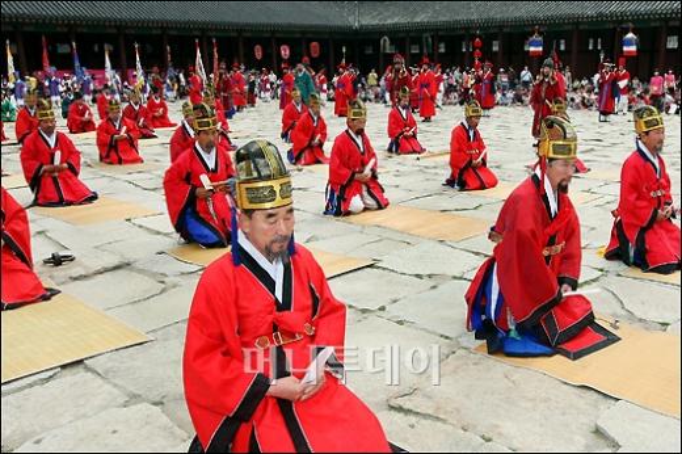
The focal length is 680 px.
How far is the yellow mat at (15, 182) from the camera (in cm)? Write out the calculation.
Edges: (1, 183), (25, 180)
Actual size ≈ 35.8 cm
Size in the image = √((25 - 1)² + (183 - 180)²) = 24 px
Distance = focal length · actual size / size in the image = 680 · 35.8 / 24 = 1014.3 cm
